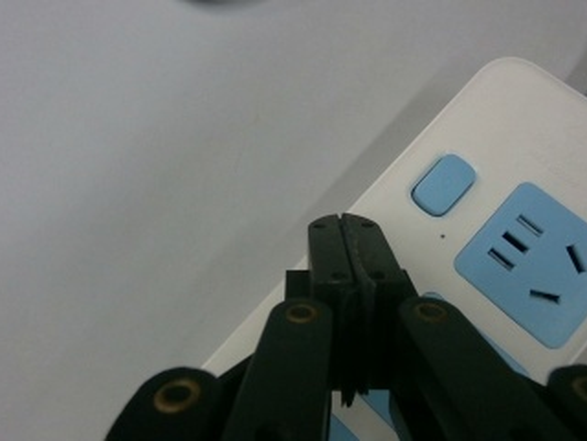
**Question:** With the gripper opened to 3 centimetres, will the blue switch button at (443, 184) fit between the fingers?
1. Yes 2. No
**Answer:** 1

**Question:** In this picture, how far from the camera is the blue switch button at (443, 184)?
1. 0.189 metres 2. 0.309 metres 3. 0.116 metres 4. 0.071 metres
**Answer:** 3

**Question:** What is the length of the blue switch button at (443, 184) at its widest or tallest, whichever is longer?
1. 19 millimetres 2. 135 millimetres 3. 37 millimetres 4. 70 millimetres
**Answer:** 1

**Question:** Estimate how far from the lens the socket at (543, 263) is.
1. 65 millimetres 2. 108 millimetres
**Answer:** 2

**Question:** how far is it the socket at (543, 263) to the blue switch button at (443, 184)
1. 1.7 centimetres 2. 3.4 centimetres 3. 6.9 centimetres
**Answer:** 2

